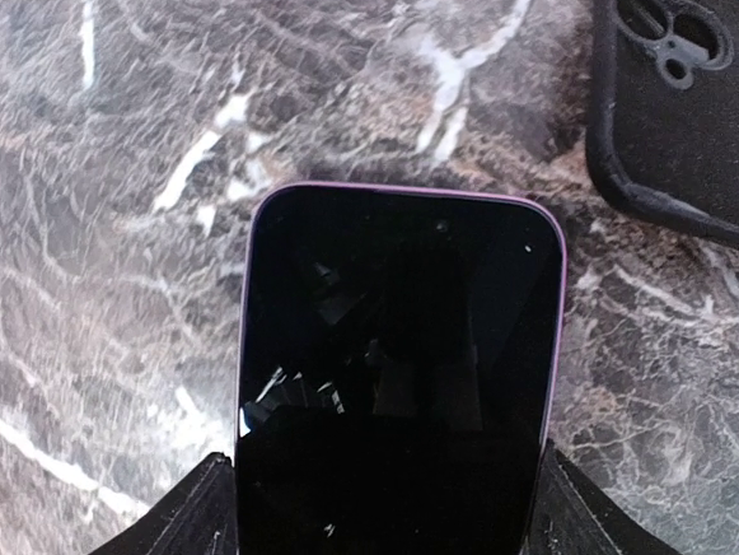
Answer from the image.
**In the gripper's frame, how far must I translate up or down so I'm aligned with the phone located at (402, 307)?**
up by 3.5 centimetres

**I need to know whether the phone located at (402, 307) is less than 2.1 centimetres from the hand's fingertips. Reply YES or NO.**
NO

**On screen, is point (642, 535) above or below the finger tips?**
below

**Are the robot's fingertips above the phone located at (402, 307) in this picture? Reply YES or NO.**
NO

